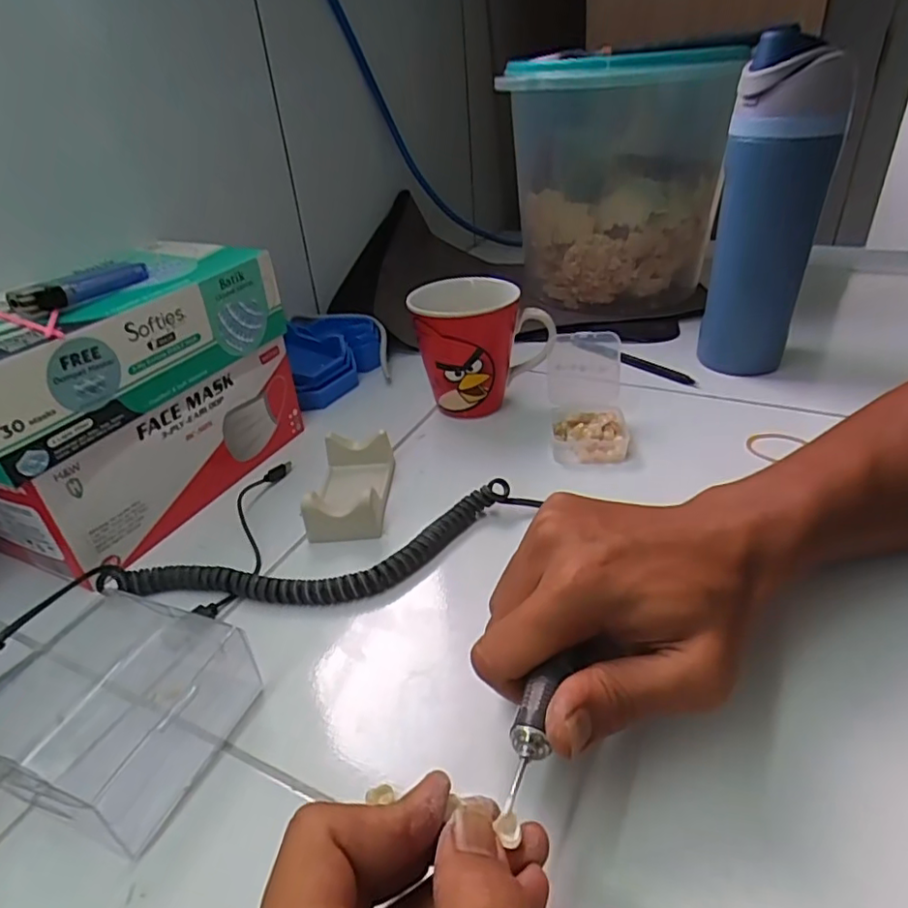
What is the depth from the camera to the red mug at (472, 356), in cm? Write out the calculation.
Edges: (416, 335), (556, 335)
Physical size parallel to the image plane: about 11.5 cm
Size in pixels = 556 - 416 = 140 px
Focal length: about 590 px
Depth = focal length * physical size / size in pixels = 590 * 11.5 / 140 = 48.5 cm
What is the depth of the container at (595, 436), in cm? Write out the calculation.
Edges: (552, 436), (629, 436)
Physical size parallel to the image plane: about 5.8 cm
Size in pixels = 629 - 552 = 77 px
Depth = focal length * physical size / size in pixels = 590 * 5.8 / 77 = 44.4 cm
